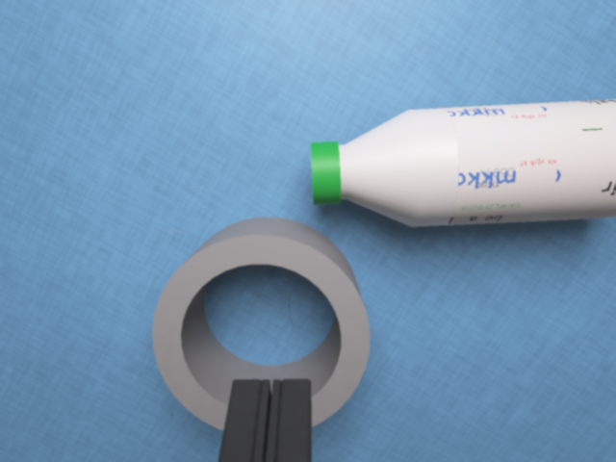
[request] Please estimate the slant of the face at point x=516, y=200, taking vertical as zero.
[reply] 60°.
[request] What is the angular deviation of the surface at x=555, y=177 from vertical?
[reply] 80°.
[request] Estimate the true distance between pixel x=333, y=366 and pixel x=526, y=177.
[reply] 0.12 metres.
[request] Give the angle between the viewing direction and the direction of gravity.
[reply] 12°.
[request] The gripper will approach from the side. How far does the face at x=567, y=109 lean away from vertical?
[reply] 28°.
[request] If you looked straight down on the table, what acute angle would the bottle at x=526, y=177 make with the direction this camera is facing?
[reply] 86°.
